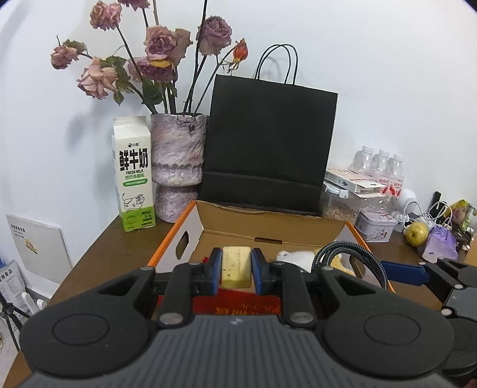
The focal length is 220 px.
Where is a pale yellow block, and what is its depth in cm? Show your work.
Pixel: (235, 267)
Opposite edges: (235, 289), (237, 246)
Apparent size = √((237 - 235)² + (289 - 246)²) = 43 px
True size ≈ 2.7 cm
Distance = focal length · true size / apparent size = 220 · 2.7 / 43 = 13.8 cm
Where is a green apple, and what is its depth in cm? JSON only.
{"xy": [417, 234], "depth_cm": 44.7}
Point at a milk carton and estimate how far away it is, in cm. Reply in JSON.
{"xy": [134, 179], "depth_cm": 40.1}
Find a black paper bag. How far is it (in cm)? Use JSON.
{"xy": [268, 149], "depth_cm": 43.5}
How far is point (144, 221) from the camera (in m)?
0.45
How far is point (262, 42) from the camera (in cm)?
44.1
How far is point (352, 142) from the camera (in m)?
0.53
